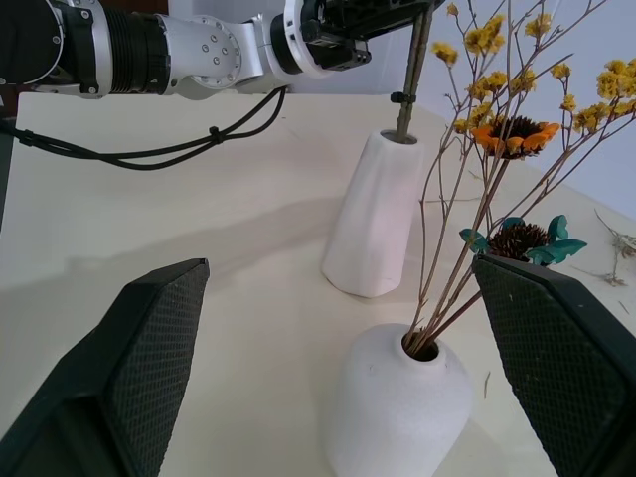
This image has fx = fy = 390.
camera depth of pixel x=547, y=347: 3 inches
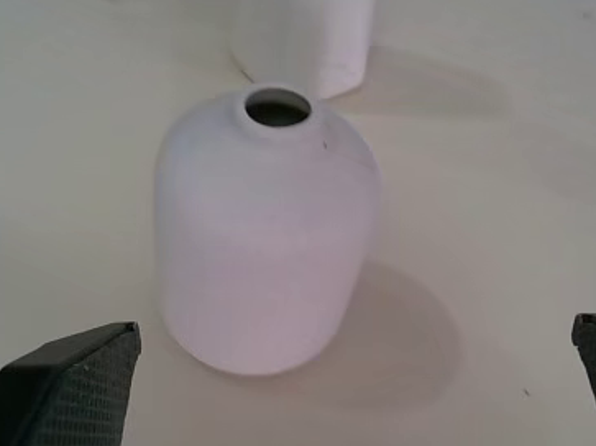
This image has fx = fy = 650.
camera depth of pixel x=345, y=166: 8 inches
